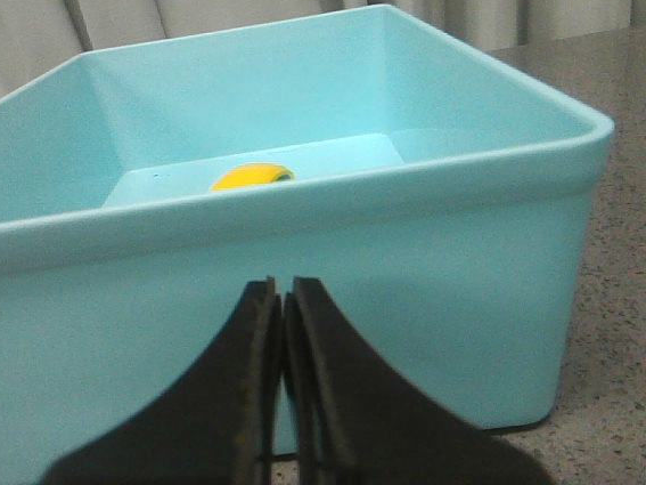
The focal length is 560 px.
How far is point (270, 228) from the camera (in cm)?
14.4
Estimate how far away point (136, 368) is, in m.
0.164
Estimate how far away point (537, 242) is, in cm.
14.6
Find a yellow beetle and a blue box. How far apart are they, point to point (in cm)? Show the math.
Yellow beetle: at (253, 176), depth ≈ 30.5 cm
Blue box: at (395, 281), depth ≈ 15.2 cm
Difference in the image plane ≈ 5.6 cm
Depth difference = 30.5 - 15.2 = 15.3 cm
Total distance = √(difference in the image plane² + depth difference²) = √(5.6² + 15.3²) = 16.3 cm
